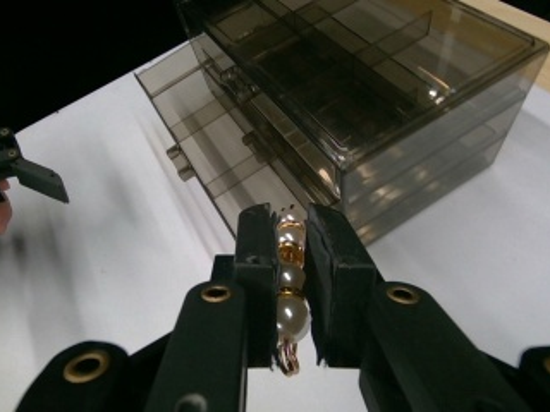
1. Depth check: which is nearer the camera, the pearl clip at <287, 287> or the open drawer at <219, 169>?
pearl clip
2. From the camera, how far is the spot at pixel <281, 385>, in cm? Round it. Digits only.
23
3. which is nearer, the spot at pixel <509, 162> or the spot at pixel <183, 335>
spot at pixel <183, 335>
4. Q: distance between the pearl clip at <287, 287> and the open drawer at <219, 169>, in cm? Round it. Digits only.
26
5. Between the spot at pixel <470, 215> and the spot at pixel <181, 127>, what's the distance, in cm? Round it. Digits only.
23
